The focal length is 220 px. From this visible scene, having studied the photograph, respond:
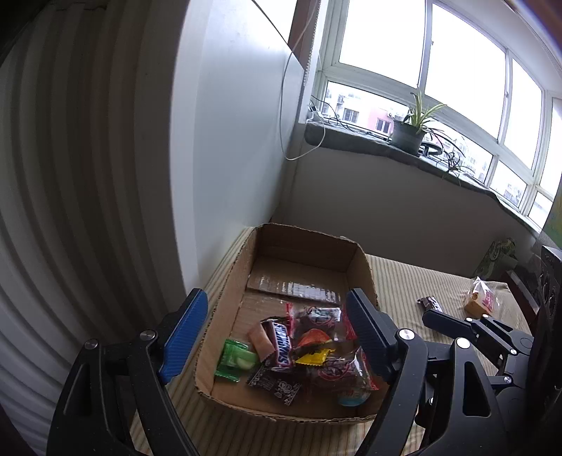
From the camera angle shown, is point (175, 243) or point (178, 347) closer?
point (178, 347)

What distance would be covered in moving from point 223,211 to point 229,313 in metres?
0.143

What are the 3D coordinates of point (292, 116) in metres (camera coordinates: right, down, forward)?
(0.049, -0.365, 0.604)

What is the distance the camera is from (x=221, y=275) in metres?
0.308

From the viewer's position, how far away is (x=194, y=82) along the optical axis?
0.417 feet

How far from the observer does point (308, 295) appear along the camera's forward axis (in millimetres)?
294

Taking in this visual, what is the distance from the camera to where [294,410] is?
0.158 metres

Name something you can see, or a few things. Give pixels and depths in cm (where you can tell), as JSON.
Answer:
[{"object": "dark speaker", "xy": [550, 281]}, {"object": "green candy", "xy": [234, 360], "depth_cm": 18.8}, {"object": "clear-wrapped cake", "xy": [479, 302]}, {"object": "pink wafer pack", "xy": [261, 343], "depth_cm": 20.6}, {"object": "cardboard box", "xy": [362, 274], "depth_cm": 28.6}, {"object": "potted plant", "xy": [409, 133], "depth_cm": 64.8}]

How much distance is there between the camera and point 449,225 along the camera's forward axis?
0.702m

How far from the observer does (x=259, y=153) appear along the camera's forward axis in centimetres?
39.1

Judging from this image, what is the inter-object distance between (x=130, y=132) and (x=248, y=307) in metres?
0.234

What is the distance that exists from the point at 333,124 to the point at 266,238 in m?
0.762

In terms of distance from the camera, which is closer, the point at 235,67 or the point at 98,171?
the point at 98,171

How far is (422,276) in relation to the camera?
36.8 cm

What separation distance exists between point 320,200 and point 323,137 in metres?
0.239

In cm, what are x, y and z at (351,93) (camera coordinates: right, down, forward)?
(50.2, -94.7, 117.0)

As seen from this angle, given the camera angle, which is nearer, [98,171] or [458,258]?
[98,171]

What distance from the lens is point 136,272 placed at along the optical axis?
229mm
